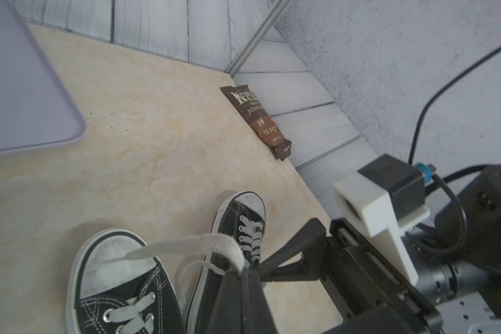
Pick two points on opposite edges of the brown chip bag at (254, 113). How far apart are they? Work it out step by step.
Actual span ≈ 27.3 cm
Opposite edges: (233, 86), (288, 155)
Span in the image = sqrt((288 - 233)^2 + (155 - 86)^2) = 88 px
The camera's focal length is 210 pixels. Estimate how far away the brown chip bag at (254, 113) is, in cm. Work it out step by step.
Distance from the camera = focal length * actual span / span in the image = 210 * 27.3 / 88 = 65.1 cm
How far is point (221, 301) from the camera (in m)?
0.071
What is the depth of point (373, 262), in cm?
16.6
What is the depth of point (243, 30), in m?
0.709
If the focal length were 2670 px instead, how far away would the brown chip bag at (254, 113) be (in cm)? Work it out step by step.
Distance from the camera = focal length * actual span / span in the image = 2670 * 27.3 / 88 = 828.3 cm
